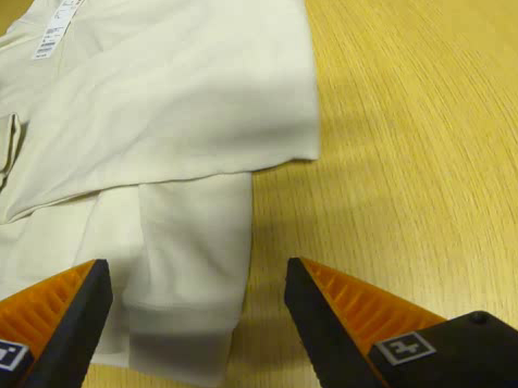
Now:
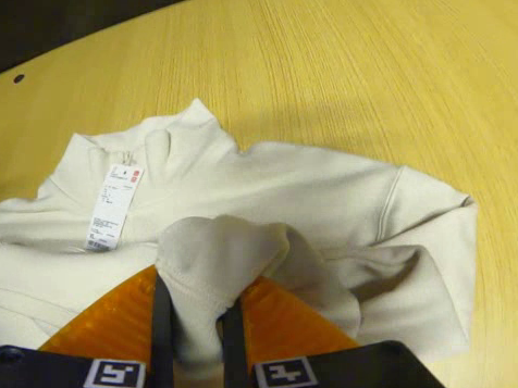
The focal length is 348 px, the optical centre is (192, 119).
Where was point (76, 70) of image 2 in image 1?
out of view
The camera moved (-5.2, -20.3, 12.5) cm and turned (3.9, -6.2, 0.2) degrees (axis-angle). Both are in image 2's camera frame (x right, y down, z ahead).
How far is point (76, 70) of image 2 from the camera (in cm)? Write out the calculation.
Same point in image 1: out of view, so can't triangulate
Depth by eye ~ 55.1 cm
